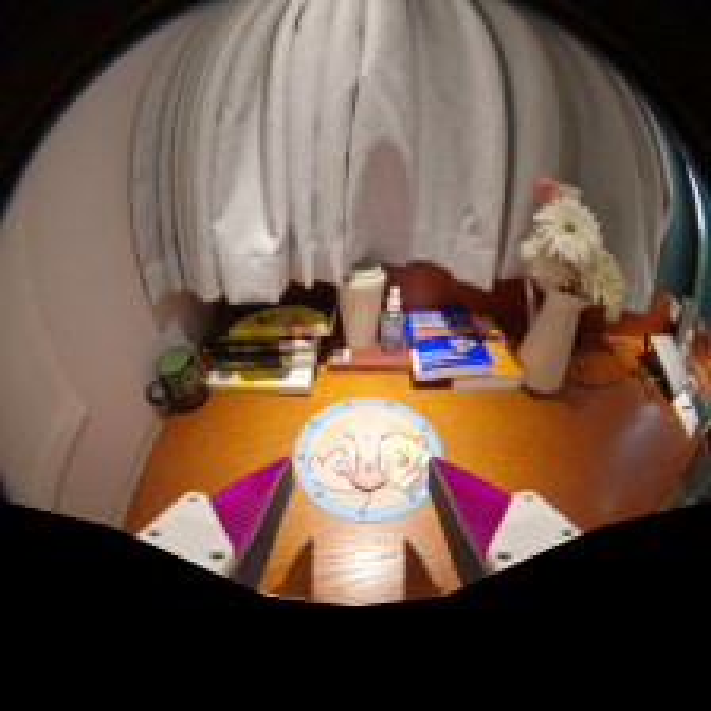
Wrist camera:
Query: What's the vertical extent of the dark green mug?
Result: 3.9 inches.
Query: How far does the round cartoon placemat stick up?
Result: 1.6 inches.
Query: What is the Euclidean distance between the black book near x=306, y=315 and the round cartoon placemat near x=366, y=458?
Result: 11.8 inches.
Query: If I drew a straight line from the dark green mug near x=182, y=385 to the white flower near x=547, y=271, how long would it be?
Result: 24.8 inches.
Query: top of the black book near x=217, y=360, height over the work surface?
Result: 2.1 inches.
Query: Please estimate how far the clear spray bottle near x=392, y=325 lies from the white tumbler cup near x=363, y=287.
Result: 3.4 inches.
